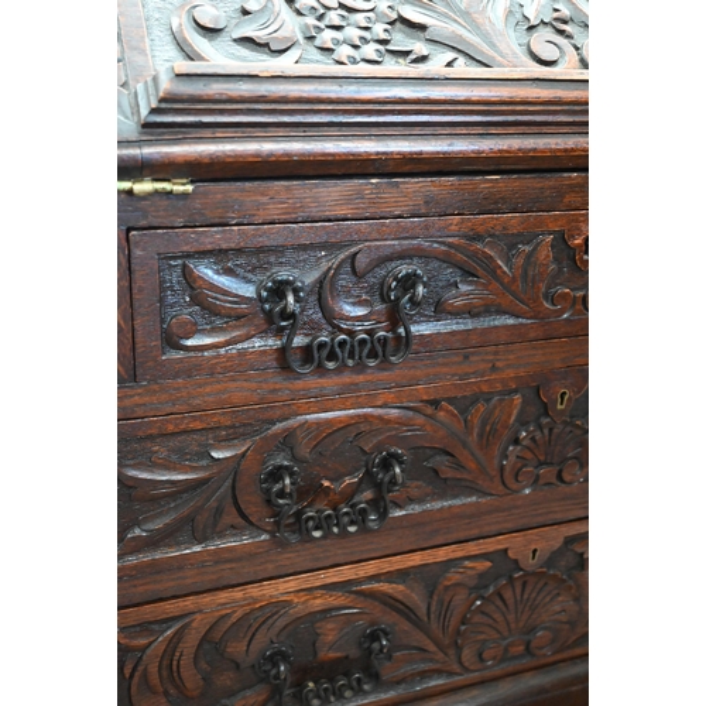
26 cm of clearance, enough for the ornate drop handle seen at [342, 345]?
yes
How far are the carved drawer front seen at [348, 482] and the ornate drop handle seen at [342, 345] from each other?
11.4 cm
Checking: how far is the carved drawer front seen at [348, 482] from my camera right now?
105.8 cm
